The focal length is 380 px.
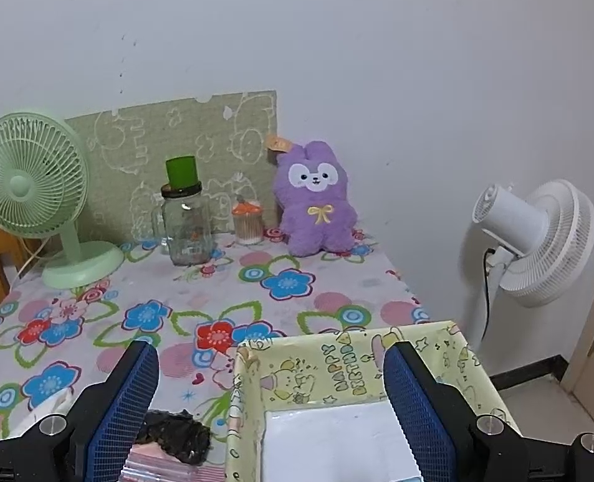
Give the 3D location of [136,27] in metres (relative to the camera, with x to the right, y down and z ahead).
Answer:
(-0.299, -0.412, 0.604)

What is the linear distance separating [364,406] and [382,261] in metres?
0.34

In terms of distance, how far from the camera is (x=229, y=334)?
0.48 metres

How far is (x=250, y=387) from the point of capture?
11.66 inches

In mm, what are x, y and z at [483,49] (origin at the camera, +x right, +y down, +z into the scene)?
(422, -425, 708)

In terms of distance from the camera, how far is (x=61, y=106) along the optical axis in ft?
2.08

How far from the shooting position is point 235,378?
10.66 inches

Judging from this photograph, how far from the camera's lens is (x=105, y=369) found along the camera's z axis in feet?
1.35

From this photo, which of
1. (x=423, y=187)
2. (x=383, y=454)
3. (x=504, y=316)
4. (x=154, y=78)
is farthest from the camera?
(x=504, y=316)

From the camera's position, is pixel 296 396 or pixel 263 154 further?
pixel 263 154

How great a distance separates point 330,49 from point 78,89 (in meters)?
0.50

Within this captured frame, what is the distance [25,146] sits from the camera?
1.481 ft

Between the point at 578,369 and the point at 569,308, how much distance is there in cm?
25.6

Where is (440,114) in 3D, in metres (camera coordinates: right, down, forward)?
(0.312, -0.272, 0.759)

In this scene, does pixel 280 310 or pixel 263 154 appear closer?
pixel 280 310

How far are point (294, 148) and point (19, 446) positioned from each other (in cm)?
70.6

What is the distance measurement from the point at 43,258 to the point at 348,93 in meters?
0.74

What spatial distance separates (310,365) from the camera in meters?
0.32

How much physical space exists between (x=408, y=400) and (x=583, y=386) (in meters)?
1.48

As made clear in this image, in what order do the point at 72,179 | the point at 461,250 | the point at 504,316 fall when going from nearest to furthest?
the point at 72,179, the point at 461,250, the point at 504,316

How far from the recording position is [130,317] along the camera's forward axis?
0.51 m

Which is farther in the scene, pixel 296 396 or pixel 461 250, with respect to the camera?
pixel 461 250

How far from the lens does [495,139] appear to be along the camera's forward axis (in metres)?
0.80
